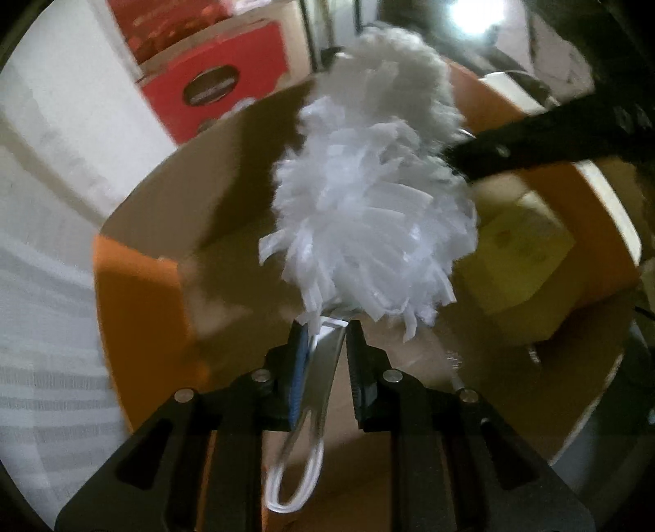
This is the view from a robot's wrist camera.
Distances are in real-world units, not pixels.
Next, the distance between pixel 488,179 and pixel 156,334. 24.9 cm
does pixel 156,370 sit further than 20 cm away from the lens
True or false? false
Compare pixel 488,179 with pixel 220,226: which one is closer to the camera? pixel 488,179
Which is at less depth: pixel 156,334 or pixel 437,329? pixel 156,334
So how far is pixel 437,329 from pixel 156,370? 19.1 cm
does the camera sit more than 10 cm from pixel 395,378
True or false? false
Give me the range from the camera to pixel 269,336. 17.7 cm
